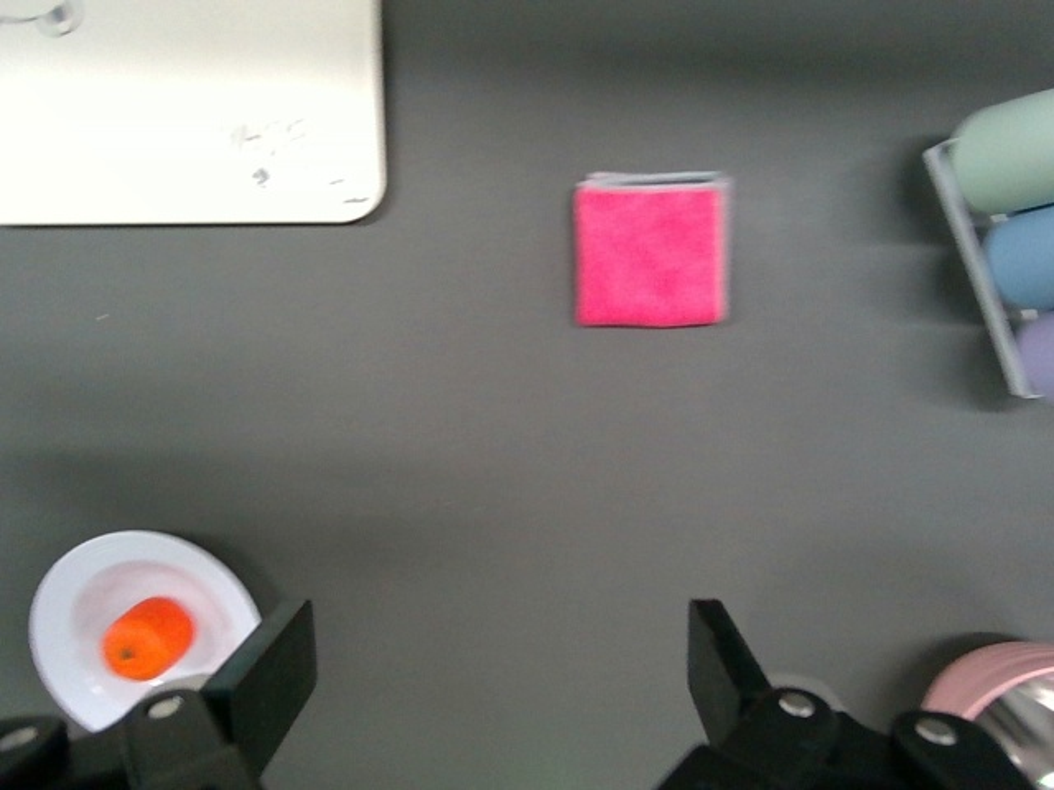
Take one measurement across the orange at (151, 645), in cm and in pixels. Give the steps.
Real size ≈ 6.4 cm
Edge pixels: (125, 612), (169, 667)
Apparent size = √((169 - 125)² + (667 - 612)²) = 70 px
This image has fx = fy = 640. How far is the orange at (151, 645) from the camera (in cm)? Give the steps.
Distance from the camera = focal length × real size / apparent size = 640 × 6.4 / 70 = 58.5 cm
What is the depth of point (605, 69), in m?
0.51
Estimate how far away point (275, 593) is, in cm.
60.2
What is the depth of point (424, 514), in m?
0.58
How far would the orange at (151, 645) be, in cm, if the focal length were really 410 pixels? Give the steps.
Distance from the camera = focal length × real size / apparent size = 410 × 6.4 / 70 = 37.5 cm
